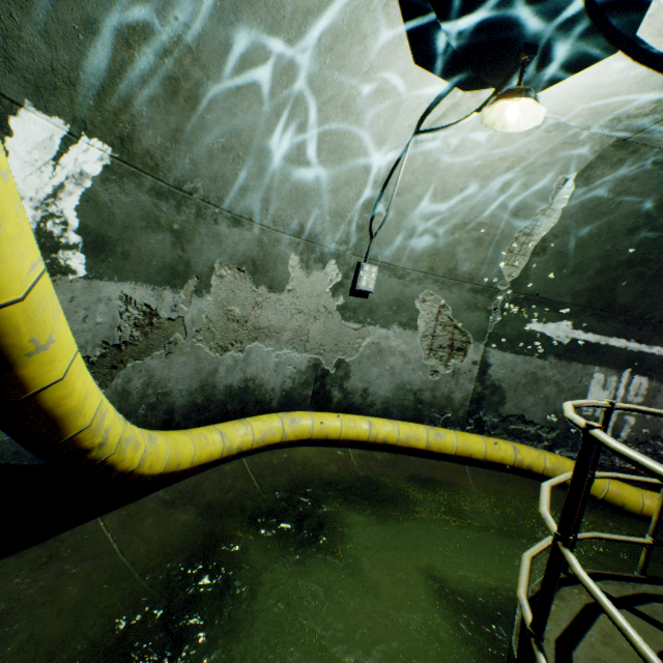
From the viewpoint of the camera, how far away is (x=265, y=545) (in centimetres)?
316

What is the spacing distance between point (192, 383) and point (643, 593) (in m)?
4.19

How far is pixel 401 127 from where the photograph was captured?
3.65m

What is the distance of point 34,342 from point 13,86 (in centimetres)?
157

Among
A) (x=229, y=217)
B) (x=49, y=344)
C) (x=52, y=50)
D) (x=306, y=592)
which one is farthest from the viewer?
(x=229, y=217)

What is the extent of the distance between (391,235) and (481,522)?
4.02 meters

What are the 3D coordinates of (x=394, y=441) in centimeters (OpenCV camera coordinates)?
(96, 168, 506)

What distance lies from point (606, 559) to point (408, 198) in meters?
5.31

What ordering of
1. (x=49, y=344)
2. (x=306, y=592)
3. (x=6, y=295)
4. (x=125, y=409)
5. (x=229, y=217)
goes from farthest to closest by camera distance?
(x=229, y=217) → (x=125, y=409) → (x=306, y=592) → (x=49, y=344) → (x=6, y=295)

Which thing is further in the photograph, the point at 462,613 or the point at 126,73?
the point at 462,613

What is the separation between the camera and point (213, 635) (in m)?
2.40

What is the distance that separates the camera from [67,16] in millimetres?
1761

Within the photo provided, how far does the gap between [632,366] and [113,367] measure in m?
7.46

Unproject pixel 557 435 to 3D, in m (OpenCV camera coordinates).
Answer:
(3.89, 1.79, 5.70)

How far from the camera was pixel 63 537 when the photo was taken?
8.11ft

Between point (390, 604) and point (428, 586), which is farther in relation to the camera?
point (428, 586)

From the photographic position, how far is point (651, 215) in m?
4.41

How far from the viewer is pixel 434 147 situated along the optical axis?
3.90 m

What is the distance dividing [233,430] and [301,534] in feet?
4.43

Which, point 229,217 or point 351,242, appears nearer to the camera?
point 229,217

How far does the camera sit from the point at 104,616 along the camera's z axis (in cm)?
221

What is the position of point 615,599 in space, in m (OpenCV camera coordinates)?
(1.86, 1.75, 2.17)

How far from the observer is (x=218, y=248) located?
11.8ft
